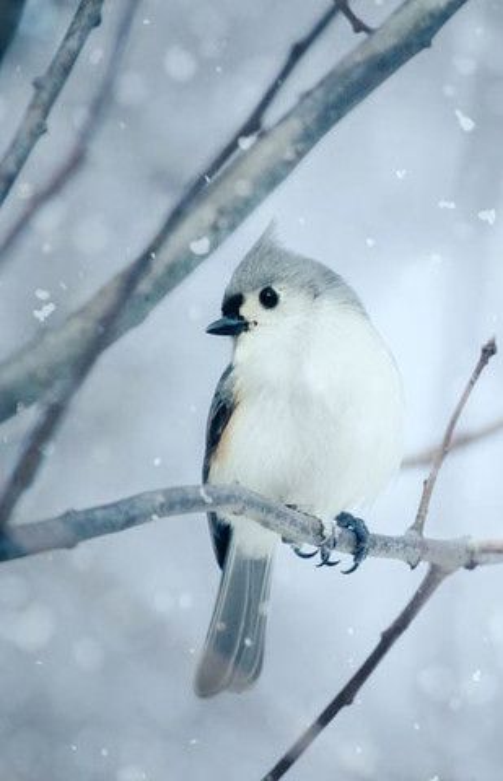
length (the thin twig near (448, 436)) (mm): 62
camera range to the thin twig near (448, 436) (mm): 519
